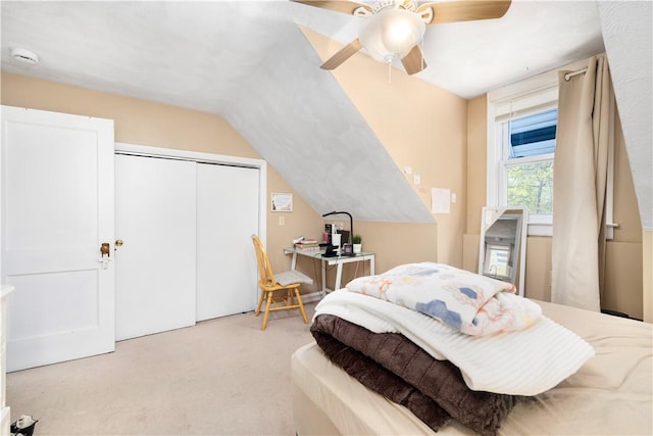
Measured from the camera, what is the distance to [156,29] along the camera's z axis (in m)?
1.84

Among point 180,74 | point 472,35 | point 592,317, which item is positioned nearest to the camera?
point 592,317

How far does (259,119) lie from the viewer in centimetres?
295

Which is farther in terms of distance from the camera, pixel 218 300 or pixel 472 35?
pixel 218 300

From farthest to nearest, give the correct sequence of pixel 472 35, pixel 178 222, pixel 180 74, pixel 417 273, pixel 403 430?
1. pixel 178 222
2. pixel 180 74
3. pixel 472 35
4. pixel 417 273
5. pixel 403 430

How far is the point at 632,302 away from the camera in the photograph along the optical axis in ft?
6.70

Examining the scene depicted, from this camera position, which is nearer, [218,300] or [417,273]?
[417,273]

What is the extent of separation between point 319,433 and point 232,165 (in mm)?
2968

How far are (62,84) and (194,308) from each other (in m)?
2.37

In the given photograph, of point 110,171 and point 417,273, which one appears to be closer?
point 417,273

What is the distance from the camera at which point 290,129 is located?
9.32ft

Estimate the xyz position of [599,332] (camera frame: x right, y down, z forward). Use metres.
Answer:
(1.12, 0.47, 1.18)

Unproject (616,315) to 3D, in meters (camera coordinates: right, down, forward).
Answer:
(2.07, 0.69, 2.05)

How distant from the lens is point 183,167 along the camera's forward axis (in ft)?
9.89

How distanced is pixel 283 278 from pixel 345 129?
1657mm

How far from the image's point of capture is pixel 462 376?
672 mm

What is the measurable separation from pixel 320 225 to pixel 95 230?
2439mm

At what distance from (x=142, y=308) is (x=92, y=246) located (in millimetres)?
790

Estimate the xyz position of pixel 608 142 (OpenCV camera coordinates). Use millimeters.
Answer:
(2086, -558, 2121)

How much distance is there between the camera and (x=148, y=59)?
7.15 ft

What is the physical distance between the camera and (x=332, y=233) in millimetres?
3520

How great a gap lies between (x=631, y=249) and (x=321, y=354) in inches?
95.6

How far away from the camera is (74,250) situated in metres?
2.33
